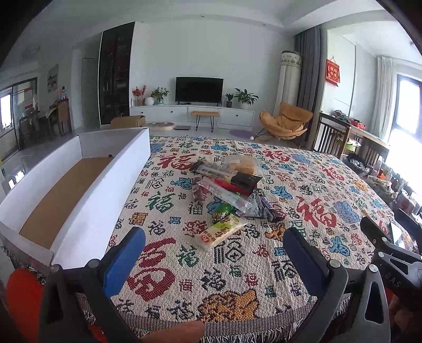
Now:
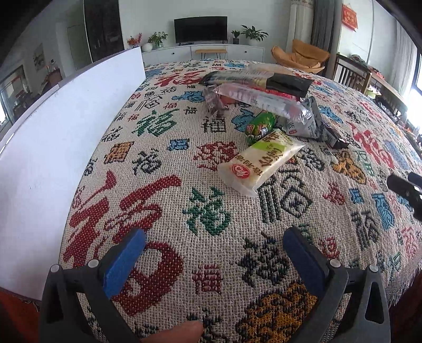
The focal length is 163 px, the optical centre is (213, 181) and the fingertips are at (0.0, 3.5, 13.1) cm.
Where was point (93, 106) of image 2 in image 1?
[120, 186]
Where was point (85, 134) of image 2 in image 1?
[114, 202]
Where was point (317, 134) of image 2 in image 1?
[260, 214]
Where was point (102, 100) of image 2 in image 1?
[125, 180]
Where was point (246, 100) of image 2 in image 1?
[216, 194]
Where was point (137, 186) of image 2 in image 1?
[152, 241]
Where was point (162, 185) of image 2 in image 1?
[166, 242]
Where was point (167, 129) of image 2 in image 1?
[168, 209]
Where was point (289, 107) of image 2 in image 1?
[238, 201]
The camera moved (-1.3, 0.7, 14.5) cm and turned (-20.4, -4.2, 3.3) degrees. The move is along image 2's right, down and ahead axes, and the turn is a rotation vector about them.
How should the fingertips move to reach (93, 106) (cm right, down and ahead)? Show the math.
In image 1: (120, 186)
Lens distortion: too large to triangulate
Depth by eye ≈ 15.6 cm
Right of the camera ≈ -16.0 cm
Down from the camera ≈ -9.9 cm
From the fingertips = (right, down, depth) − fingertips = (-16.0, -9.9, 15.6) − (0.0, 3.5, 13.1) = (-16.0, -13.4, 2.5) cm
Between the fingers? no
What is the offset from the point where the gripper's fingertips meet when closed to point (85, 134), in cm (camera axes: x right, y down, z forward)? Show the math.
In image 1: (114, 202)
Lens distortion: too large to triangulate
Depth by eye ≈ 14.8 cm
Right of the camera ≈ -15.6 cm
Down from the camera ≈ -5.8 cm
From the fingertips = (right, down, depth) − fingertips = (-15.6, -5.8, 14.8) − (0.0, 3.5, 13.1) = (-15.6, -9.3, 1.7) cm
Between the fingers? no
